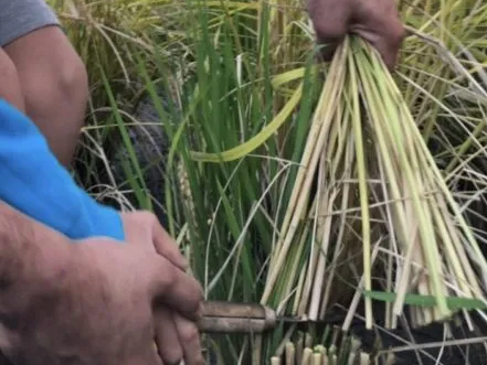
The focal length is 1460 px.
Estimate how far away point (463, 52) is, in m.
1.39
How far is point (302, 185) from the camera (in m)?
1.26
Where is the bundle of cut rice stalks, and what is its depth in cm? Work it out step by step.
Position in the image: (388, 202)
Edge pixels: (339, 47), (394, 325)
Apparent size = sqrt((394 - 339)**2 + (325 - 47)**2) = 283 px
Actual size ~ 24.0 cm
Depth = focal length * actual size / apparent size = 1460 * 24.0 / 283 = 123.8 cm
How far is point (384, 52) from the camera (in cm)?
128.5
